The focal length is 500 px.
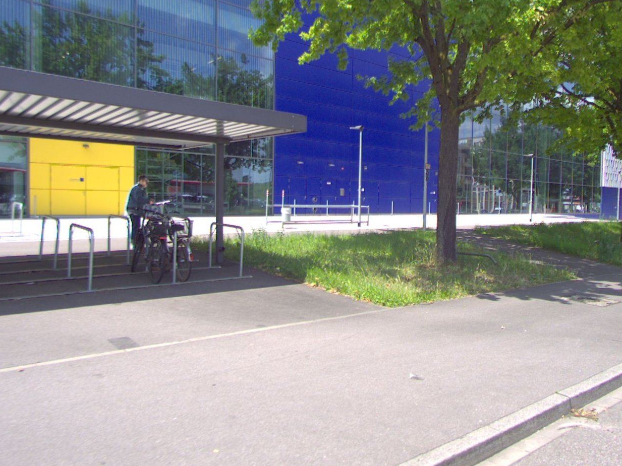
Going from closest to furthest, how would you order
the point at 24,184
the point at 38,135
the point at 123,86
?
the point at 123,86 < the point at 38,135 < the point at 24,184

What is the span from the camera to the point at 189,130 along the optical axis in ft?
29.7

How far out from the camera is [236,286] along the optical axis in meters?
7.90

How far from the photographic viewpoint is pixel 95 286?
295 inches

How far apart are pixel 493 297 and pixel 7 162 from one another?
65.1 feet

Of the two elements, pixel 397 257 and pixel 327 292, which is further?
pixel 397 257

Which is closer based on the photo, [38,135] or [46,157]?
[38,135]

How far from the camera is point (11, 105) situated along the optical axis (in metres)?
7.09

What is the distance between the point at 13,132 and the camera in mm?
9987

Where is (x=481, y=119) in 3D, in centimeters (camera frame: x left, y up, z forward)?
(-749, 480, 2145)

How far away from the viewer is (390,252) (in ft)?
40.6

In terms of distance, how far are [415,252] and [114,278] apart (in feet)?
24.7

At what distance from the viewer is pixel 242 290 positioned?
7.63 m

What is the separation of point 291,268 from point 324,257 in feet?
6.18

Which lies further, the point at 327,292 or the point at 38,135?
the point at 38,135

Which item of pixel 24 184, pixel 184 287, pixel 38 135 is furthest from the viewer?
pixel 24 184

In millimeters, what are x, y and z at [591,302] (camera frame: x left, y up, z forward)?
(-4400, -1045, 7650)

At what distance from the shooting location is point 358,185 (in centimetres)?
3111

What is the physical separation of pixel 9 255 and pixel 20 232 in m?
5.10

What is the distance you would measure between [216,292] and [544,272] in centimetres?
721

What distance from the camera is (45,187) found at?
2116 cm

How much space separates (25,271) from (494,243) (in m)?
13.3

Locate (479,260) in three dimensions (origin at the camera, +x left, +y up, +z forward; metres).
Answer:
(-4.27, -0.66, 12.48)
